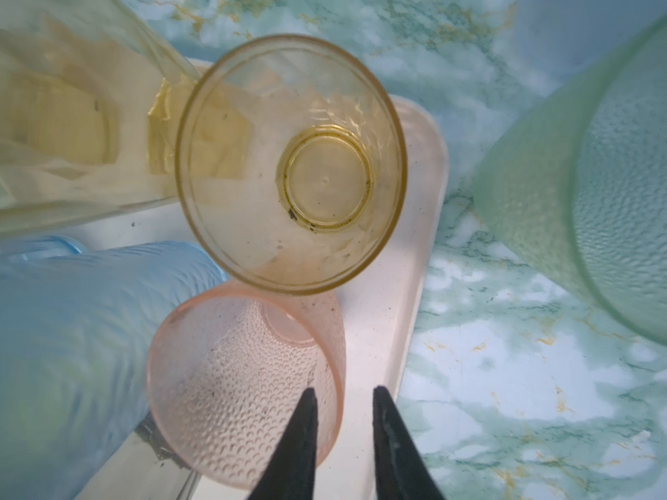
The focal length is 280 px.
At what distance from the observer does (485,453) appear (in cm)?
18.3

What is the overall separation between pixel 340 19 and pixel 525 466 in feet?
0.91

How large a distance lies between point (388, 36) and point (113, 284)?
0.553 ft

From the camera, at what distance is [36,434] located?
0.07m

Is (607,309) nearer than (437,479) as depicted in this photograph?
Yes

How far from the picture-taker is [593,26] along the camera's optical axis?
0.13 meters

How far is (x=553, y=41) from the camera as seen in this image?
13.6 cm

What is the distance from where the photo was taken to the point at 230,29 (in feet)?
0.51

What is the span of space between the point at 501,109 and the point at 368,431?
0.654ft

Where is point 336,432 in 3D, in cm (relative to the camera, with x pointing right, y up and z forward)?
(0.1, -5.8, 9.7)

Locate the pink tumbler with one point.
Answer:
[232,390]

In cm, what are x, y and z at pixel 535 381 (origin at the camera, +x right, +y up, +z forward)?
(12.4, -7.6, 17.0)

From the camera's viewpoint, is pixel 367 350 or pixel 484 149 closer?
pixel 484 149

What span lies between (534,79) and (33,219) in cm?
20.5

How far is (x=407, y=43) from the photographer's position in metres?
0.15

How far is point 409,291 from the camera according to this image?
0.16 m

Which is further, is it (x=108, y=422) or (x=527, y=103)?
(x=527, y=103)

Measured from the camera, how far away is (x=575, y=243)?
2.50 inches
